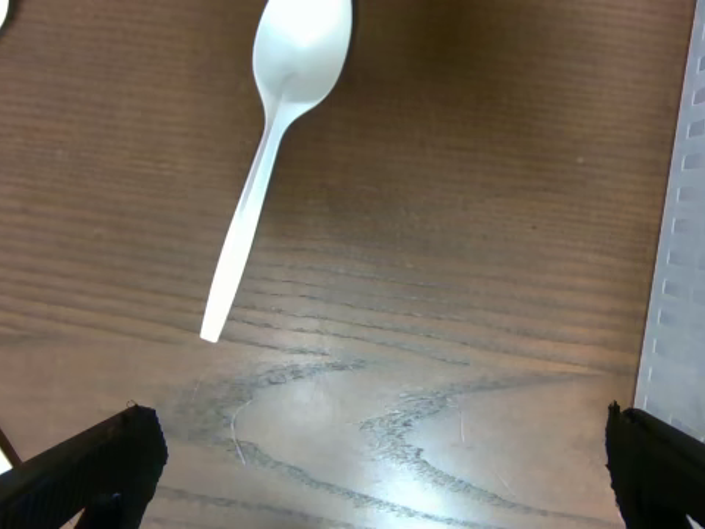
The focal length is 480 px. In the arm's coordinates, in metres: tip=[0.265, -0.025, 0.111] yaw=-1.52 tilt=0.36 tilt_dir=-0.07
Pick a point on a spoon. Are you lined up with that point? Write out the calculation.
Spoon: pixel (303, 36)
Where the gripper would land: (365, 311)
Error right in the image ≈ -0.027 m
Error up in the image ≈ 0.118 m
Image right, in the arm's axes = (cos(yaw), sin(yaw)) = (cos(-1.52), sin(-1.52)) = (0.051, -0.999)
Image up, in the arm's axes = (-sin(yaw), cos(yaw)) = (0.999, 0.051)
Move = error right * image right + error up * image up = -0.027 * (0.051, -0.999) + 0.118 * (0.999, 0.051) = (0.117, 0.033) m
New position = tip + move = (0.265, -0.025) + (0.117, 0.033) = (0.382, 0.008) m
Distance to move = sqrt(0.117^2 + 0.033^2) = 0.122 m
Lined up (within 0.02 m)? 0.122 >= 0.02, so no
